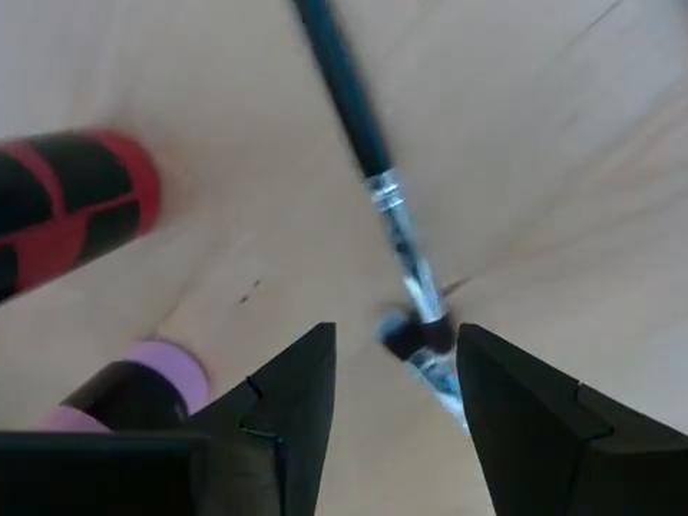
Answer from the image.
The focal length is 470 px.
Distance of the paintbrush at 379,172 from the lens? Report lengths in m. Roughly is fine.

0.12

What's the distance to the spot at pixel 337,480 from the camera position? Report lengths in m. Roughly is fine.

0.16

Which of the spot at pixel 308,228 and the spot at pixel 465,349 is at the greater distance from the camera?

spot at pixel 308,228

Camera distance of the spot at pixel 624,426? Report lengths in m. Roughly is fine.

0.06

